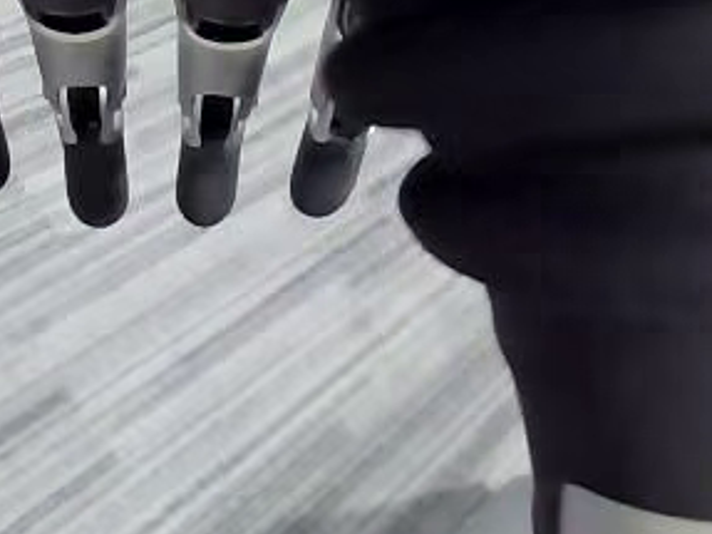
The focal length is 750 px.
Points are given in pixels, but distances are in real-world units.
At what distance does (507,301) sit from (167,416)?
60.1 centimetres

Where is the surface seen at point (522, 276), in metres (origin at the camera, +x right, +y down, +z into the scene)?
(0.013, 0.001, 0.065)

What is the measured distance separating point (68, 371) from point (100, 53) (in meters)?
0.52

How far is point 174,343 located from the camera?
25.73 inches

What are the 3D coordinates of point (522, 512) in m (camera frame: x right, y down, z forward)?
(0.166, 0.252, 0.785)

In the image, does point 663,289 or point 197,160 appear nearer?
point 663,289

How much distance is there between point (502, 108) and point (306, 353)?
0.67 m

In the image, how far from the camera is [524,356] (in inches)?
2.82

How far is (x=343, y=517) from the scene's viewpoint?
2.248 ft

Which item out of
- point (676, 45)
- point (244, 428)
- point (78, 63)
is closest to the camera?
point (676, 45)

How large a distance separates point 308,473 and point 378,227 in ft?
0.91

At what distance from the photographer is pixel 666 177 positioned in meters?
0.06

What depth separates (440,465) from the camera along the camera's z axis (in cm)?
76.0

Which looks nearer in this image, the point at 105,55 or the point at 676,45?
the point at 676,45

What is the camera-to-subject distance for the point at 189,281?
0.68 metres

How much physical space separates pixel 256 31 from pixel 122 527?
0.55m

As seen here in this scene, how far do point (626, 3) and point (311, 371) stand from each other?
67.9 cm

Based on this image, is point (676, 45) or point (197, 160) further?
point (197, 160)

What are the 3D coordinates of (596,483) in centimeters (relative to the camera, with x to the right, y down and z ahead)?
(2.1, 2.0, 7.1)

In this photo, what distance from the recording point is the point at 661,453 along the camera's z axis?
6.6 cm

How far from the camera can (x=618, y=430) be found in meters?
0.07

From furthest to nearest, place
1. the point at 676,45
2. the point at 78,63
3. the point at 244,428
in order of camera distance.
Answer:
the point at 244,428
the point at 78,63
the point at 676,45

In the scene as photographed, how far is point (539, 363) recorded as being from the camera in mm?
70
